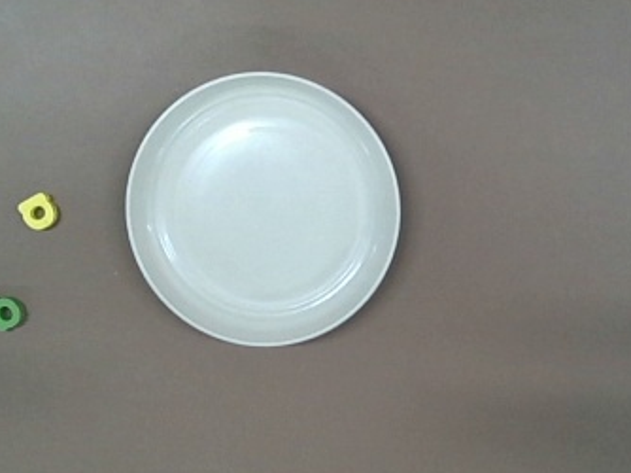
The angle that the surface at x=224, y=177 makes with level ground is 2°.
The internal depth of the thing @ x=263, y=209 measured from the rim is 18 mm.
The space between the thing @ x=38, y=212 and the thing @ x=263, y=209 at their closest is 62 mm.
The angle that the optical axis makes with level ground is 82°.
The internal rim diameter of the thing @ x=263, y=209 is 186 mm.
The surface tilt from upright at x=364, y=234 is 64°.
